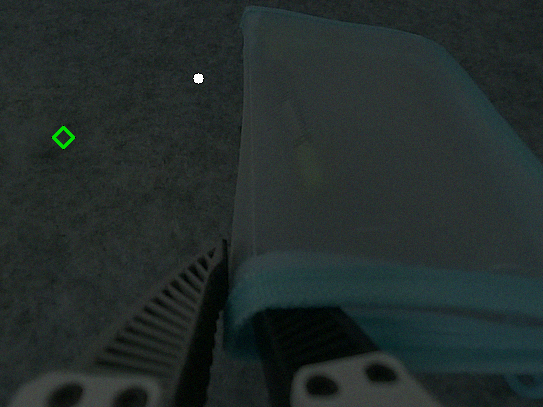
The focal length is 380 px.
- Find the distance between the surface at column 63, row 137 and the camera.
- The surface at column 63, row 137 sits about 203mm away.
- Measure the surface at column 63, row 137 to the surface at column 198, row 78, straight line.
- About 79mm apart.
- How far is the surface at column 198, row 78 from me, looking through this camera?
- Its depth is about 217mm.
